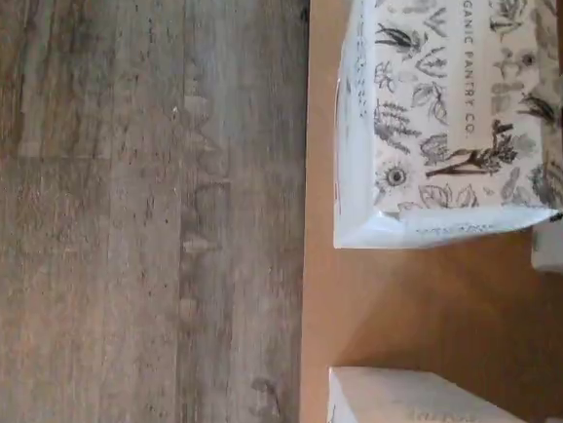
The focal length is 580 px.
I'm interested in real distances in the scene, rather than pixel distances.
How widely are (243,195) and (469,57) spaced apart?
0.274 meters

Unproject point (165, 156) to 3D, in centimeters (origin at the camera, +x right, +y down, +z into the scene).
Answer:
(-9.0, -4.3, 45.8)

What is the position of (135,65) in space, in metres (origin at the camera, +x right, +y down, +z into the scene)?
(-0.114, -0.114, 0.466)

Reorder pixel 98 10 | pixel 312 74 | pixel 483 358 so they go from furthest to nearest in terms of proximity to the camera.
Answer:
pixel 98 10
pixel 312 74
pixel 483 358

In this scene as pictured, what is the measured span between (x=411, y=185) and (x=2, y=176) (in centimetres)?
36.4

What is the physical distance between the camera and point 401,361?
37.0 centimetres

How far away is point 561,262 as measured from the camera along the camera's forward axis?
1.084 ft

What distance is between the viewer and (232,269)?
448 mm

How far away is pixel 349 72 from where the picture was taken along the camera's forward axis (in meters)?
0.272

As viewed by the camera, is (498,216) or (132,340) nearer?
(498,216)

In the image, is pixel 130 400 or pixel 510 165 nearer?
pixel 510 165

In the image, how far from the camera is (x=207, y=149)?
1.506ft

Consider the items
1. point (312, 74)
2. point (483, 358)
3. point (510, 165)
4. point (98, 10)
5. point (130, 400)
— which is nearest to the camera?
point (510, 165)

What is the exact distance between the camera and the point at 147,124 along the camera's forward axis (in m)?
0.461

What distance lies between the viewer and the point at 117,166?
456 mm

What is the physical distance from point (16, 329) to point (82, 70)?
204 millimetres

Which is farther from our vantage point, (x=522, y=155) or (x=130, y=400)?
(x=130, y=400)

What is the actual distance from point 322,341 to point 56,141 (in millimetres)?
256

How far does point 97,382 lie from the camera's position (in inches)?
17.19

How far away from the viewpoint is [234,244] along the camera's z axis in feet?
1.479

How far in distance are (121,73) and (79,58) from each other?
0.113 ft

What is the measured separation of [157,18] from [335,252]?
0.794 feet

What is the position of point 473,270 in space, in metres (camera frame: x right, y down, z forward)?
(0.124, 0.038, 0.376)
